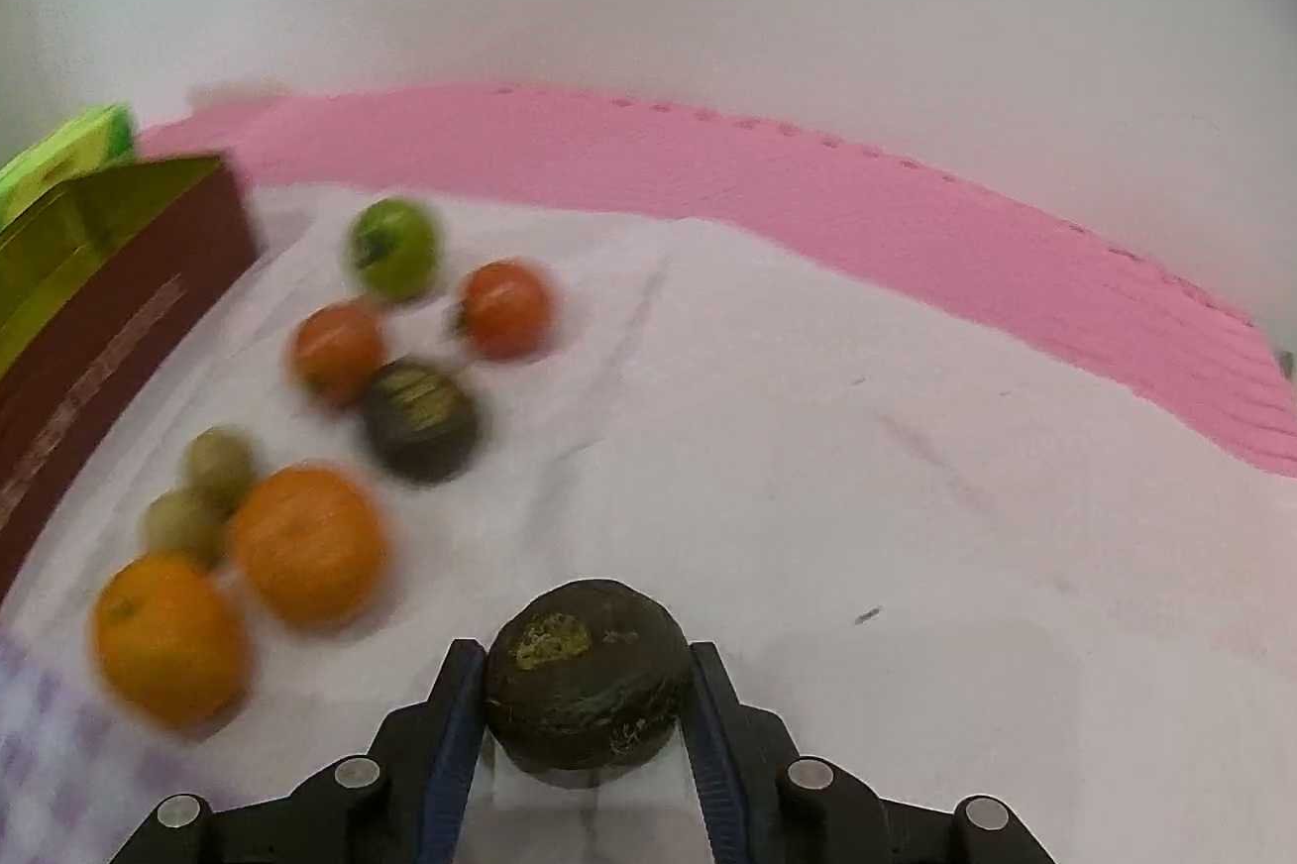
- From this photo, how wide is the dark brown round fruit at <586, 679>? (Unit: inches)
- 1.5 inches
- Where along the depth axis is the dark brown round fruit at <586, 679>, counting from the camera? (Unit: inches)
- 4.0 inches
- So how far away from us is the orange at <305, 531> in this picture? (Unit: inches)
- 4.9 inches
